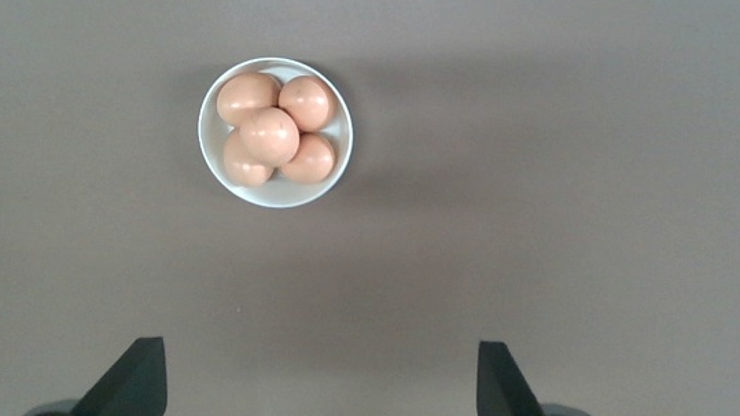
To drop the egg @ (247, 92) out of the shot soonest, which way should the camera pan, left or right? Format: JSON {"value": "right"}
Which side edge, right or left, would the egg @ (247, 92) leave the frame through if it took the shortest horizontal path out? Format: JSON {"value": "left"}
